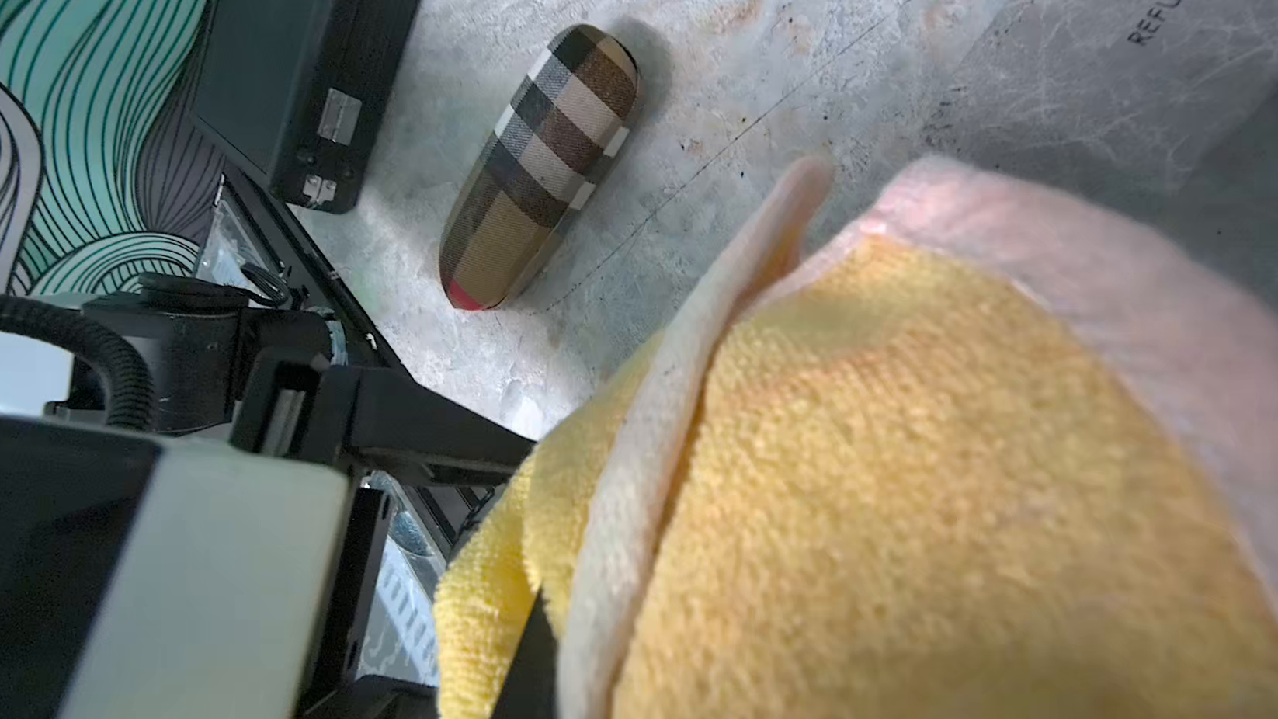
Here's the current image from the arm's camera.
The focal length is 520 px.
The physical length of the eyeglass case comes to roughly 15.9 cm.
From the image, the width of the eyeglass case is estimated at 6.3 cm.
